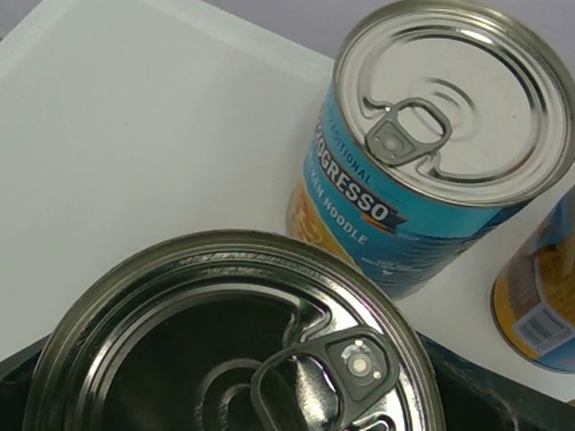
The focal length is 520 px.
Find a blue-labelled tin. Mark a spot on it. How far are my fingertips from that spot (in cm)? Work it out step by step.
Where the fingertips would meet: at (235, 326), depth: about 14.9 cm
Blue-labelled tin: at (449, 123), depth: about 17.2 cm
Ahead = object depth - fingertip depth = 17.2 - 14.9 = 2.3 cm
Right of the fingertips: about 7.2 cm
Down from the fingertips: about -6.5 cm
Total distance = sqrt(ahead^2 + right^2 + down^2) = sqrt(2.3^2 + 7.2^2 + (-6.5)^2) = 10.0 cm
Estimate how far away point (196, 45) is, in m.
0.308
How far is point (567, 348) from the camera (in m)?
0.222
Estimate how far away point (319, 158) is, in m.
0.200
